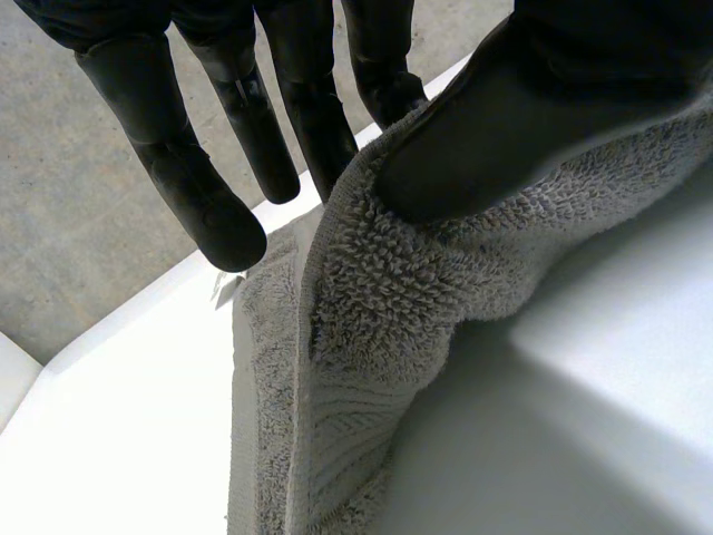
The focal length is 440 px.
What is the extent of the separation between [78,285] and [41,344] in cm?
10.2

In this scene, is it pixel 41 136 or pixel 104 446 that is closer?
pixel 104 446

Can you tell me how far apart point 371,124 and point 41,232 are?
520mm

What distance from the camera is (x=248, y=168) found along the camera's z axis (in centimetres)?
68.2

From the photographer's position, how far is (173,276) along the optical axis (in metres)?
0.618

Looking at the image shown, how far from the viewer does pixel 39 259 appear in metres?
0.608

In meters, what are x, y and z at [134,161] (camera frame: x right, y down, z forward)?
(-0.319, -0.158, 0.622)

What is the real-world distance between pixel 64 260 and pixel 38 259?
0.031 metres

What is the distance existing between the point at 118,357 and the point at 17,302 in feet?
0.908

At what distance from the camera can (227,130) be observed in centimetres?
65.7

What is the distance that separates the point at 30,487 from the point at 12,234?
0.391 metres

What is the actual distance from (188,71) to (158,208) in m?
0.202

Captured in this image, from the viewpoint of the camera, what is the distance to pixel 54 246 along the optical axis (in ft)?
2.004

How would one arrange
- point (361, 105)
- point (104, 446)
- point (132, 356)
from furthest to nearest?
point (361, 105)
point (132, 356)
point (104, 446)

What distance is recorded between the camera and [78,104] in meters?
0.581

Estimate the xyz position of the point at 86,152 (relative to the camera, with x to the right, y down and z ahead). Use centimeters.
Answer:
(-37.4, -16.4, 59.8)

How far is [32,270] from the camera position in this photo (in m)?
0.609

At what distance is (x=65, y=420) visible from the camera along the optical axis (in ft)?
1.335

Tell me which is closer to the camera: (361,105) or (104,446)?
(104,446)

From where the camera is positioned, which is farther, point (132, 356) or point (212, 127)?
point (212, 127)

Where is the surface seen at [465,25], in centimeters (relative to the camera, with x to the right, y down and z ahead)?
(18.7, -42.8, 75.4)

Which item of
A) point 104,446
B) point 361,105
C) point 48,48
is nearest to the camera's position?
point 104,446

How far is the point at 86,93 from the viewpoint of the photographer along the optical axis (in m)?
0.582
